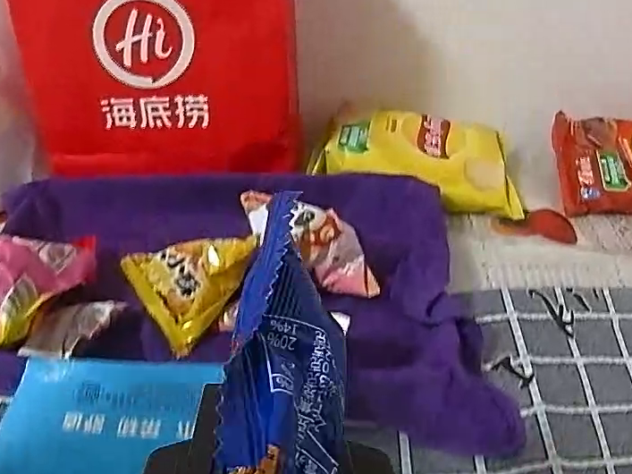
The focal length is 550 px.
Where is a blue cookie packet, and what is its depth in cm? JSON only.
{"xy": [285, 373], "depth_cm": 8.3}
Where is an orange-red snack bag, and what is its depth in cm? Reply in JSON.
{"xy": [613, 167], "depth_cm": 44.6}
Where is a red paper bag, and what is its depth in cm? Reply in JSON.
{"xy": [151, 5], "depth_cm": 37.8}
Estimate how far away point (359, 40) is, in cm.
49.4
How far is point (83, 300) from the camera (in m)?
0.379
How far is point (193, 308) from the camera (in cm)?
34.5
